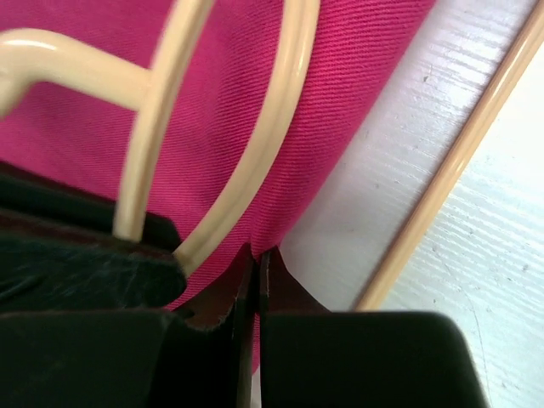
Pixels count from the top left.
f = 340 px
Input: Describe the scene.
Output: A close-up shows bright pink-red fabric with dark gripper parts at the bottom and left. Smooth cream-coloured curved bars cross over the fabric. A thin tan rod lies to the right on a pale, scuffed surface.
Input: how far away is the surface at (333, 290) from the camera in this shot
Output: 0.151 meters
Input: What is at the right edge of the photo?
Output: It is a thin, straight, light tan rod lying diagonally.
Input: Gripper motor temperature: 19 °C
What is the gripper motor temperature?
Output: 19 °C
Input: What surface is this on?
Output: A white, scuffed surface
Input: Who is nearer to the camera, the surface at (439, 113) or the surface at (38, 36)?
Output: the surface at (38, 36)
Input: Quick one: how much further out is the surface at (294, 82) than the surface at (74, 391)?
Output: 0.072 meters
Input: From where this photo was taken, how far away is the point at (357, 85)?
Output: 0.109 meters
